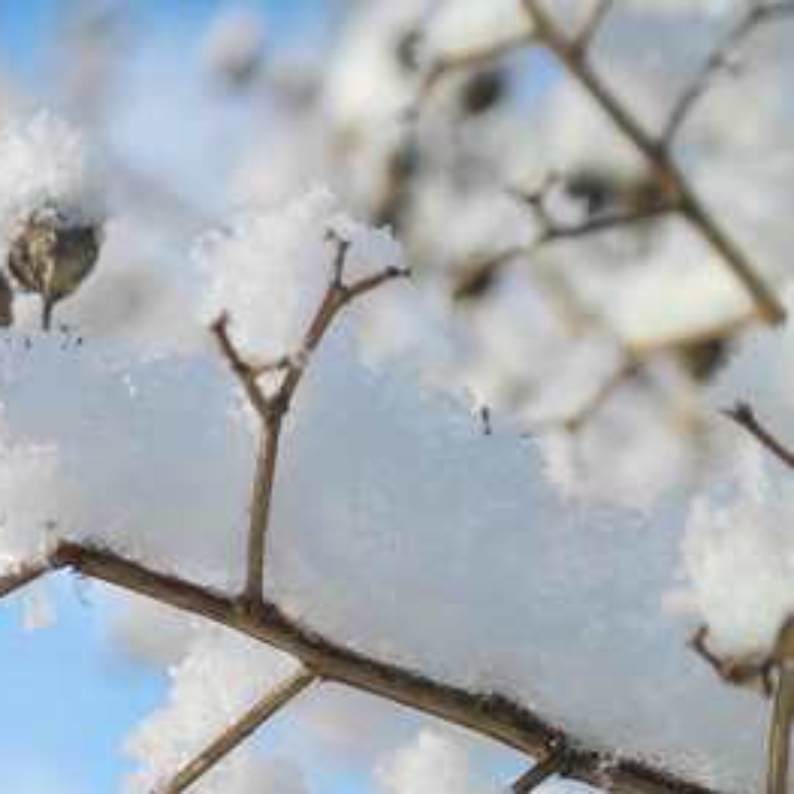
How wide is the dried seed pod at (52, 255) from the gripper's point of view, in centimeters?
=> 0.8 cm.
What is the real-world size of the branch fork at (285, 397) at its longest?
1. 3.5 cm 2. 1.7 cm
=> 1
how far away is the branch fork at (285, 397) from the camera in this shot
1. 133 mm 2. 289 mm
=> 2
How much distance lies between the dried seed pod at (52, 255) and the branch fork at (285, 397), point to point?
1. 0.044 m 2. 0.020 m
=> 1
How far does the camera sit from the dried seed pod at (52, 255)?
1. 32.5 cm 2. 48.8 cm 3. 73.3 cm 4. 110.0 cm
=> 1
